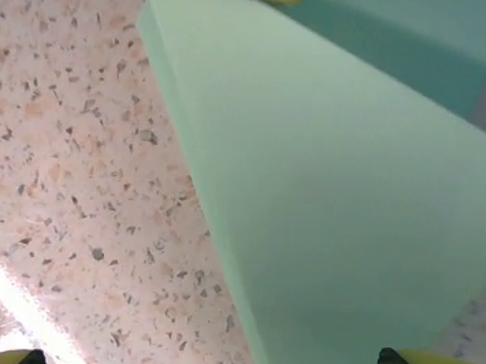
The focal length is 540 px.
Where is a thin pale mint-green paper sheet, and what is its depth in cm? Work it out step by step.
Position in the image: (334, 264)
Opposite edges: (143, 38), (438, 330)
Size in the image = sqrt((438 - 143)**2 + (330 - 38)**2) = 415 px
Real size ~ 11.2 cm
Distance = focal length * real size / size in the image = 540 * 11.2 / 415 = 14.6 cm
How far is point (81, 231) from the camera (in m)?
0.16
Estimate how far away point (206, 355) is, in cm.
14.7
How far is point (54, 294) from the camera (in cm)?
15.6
